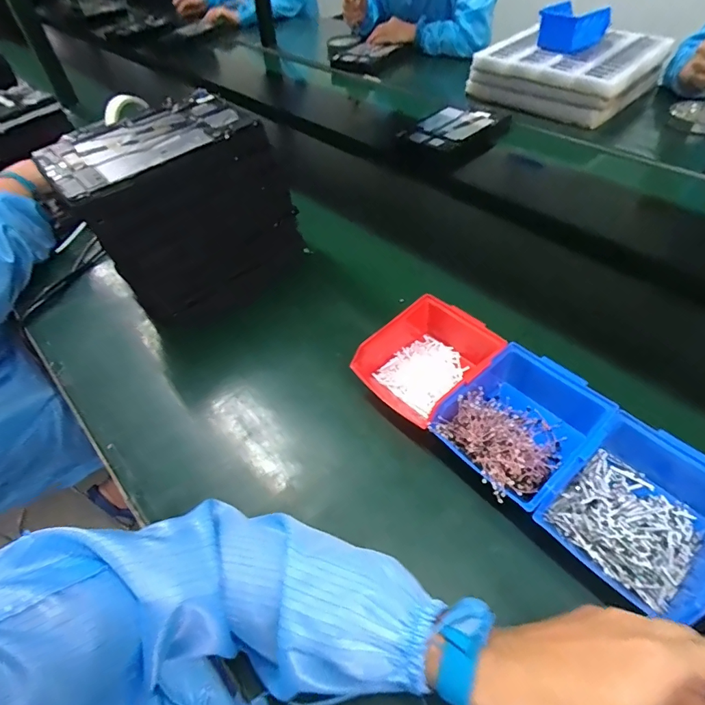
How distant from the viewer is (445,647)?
24.9 cm

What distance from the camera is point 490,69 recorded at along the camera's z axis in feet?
3.302

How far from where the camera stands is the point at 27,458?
0.755m

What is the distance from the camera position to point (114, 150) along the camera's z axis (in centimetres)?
51.8

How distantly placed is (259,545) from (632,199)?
4.048 feet

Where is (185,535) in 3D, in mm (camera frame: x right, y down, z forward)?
(-117, 128, 300)

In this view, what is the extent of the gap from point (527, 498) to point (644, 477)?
0.444 feet

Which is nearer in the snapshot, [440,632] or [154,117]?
[440,632]

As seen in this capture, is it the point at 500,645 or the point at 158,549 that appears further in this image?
the point at 158,549

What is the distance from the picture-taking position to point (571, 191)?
112.8cm

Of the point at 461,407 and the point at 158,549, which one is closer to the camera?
the point at 158,549

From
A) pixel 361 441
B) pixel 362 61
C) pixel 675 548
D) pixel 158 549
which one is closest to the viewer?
pixel 158 549

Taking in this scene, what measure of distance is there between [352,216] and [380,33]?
0.687 metres

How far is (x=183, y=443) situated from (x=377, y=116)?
1485 millimetres

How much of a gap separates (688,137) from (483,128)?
419 mm

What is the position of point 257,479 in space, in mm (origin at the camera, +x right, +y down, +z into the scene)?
(-103, 136, 461)

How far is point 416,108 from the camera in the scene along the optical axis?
1.470 metres

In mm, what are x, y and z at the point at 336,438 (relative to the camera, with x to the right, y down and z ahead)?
(-19, 100, 501)

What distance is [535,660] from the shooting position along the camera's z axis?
0.795 feet

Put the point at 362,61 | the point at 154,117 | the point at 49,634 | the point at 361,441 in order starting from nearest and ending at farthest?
the point at 49,634 → the point at 361,441 → the point at 154,117 → the point at 362,61

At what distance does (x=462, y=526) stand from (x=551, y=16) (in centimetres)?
111.9

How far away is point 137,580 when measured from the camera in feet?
0.872

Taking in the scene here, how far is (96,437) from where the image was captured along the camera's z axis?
505 millimetres
